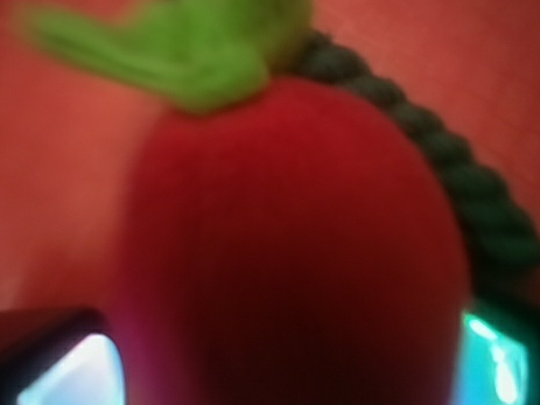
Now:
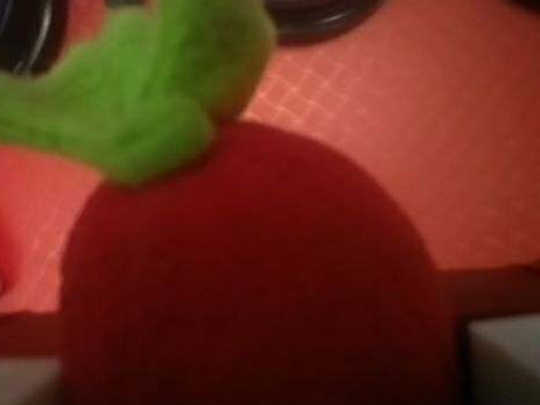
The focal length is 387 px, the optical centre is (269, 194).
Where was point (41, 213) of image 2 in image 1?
out of view
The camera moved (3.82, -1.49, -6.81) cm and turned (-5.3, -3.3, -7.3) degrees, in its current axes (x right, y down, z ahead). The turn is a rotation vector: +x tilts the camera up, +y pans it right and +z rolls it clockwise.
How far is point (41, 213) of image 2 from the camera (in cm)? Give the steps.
Same point in image 1: out of view, so can't triangulate
Estimated depth ≈ 14.9 cm
